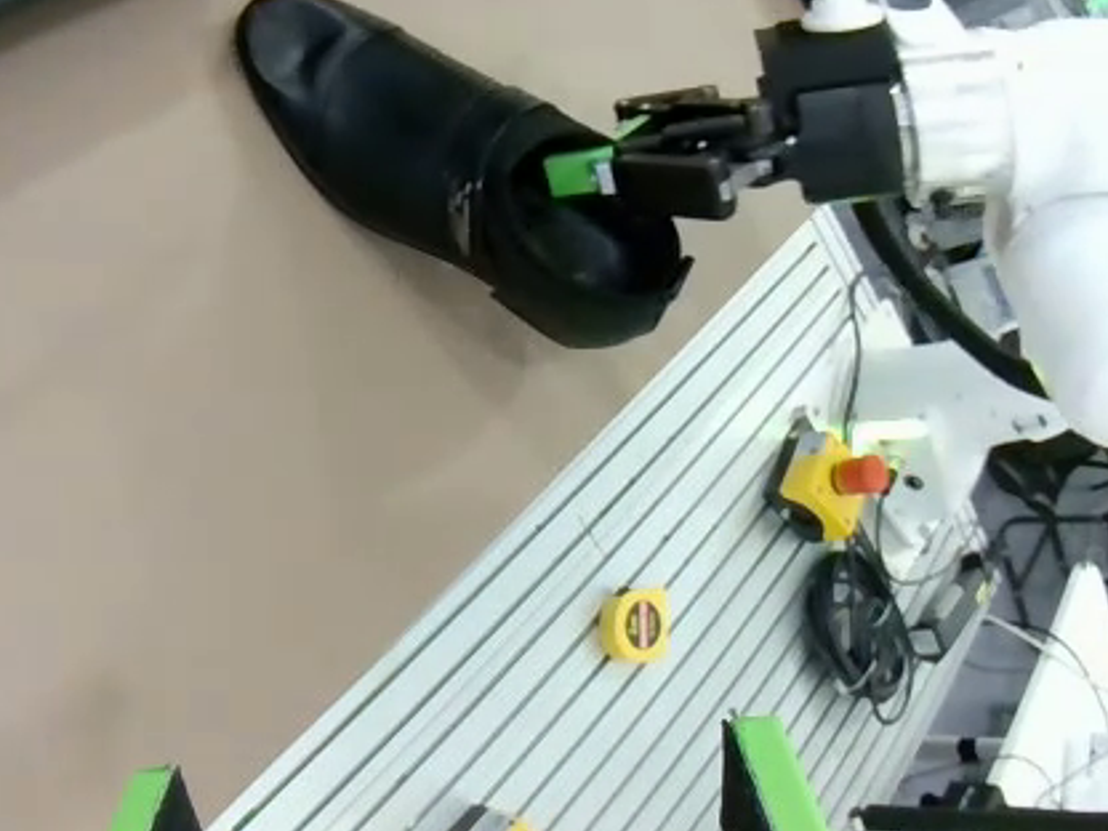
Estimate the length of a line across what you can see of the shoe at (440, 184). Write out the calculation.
Physical size ~ 9.5 cm
Edge pixels: (405, 244), (499, 86)
Size in the image = sqrt((499 - 405)**2 + (244 - 86)**2) = 184 px
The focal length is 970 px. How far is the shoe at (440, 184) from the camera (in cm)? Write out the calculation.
Distance from the camera = focal length * physical size / size in the image = 970 * 9.5 / 184 = 50.1 cm
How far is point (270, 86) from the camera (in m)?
0.470
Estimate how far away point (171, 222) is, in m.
0.452
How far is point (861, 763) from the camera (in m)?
0.924
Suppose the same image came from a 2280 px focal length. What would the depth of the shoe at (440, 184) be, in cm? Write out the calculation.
Distance from the camera = focal length * physical size / size in the image = 2280 * 9.5 / 184 = 117.7 cm
